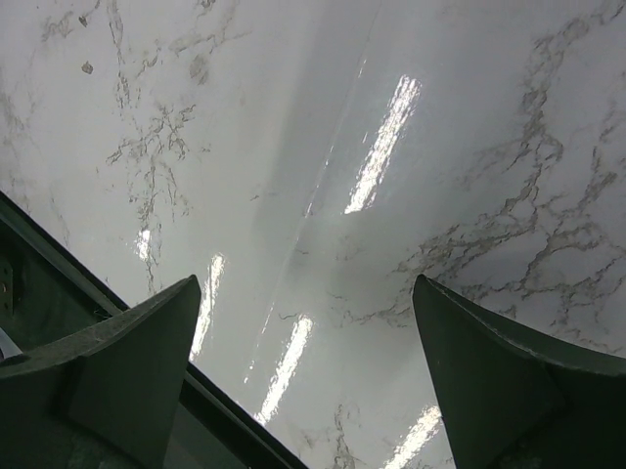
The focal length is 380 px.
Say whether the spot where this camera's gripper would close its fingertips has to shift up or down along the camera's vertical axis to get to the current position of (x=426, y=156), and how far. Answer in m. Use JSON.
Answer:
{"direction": "up", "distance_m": 0.050}

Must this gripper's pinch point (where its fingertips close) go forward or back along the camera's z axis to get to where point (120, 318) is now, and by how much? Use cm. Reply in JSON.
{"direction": "back", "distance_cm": 4.5}

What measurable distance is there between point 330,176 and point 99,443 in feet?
0.392

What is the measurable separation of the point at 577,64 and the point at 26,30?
0.313 meters

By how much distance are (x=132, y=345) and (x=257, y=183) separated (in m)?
0.104

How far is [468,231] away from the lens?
138mm

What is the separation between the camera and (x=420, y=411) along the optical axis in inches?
6.53

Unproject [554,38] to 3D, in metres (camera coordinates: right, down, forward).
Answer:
(0.073, -0.059, 0.113)

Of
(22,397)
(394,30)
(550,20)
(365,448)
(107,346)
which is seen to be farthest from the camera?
(365,448)

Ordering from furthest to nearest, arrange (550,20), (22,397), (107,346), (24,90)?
(24,90) > (550,20) > (107,346) > (22,397)

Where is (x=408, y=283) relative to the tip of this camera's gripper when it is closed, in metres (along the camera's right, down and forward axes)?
(0.041, -0.001, 0.006)

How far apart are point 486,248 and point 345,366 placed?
0.086 m

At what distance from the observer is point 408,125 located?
141 mm

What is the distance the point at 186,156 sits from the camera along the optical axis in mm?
203

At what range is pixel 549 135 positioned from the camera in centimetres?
11.9

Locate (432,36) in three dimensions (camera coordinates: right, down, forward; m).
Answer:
(0.042, -0.068, 0.130)

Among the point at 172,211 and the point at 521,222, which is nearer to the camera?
the point at 521,222

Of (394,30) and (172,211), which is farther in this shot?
(172,211)

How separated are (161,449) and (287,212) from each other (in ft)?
0.342

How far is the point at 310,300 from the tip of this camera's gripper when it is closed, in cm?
3.5

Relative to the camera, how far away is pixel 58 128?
0.850 feet

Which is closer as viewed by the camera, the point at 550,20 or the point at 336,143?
the point at 550,20

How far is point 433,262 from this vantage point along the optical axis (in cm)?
14.7

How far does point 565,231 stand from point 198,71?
170 mm

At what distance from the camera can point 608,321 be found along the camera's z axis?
0.402ft

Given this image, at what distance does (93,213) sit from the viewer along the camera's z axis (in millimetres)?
261

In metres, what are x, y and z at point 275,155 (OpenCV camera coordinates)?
(-0.016, -0.036, 0.174)
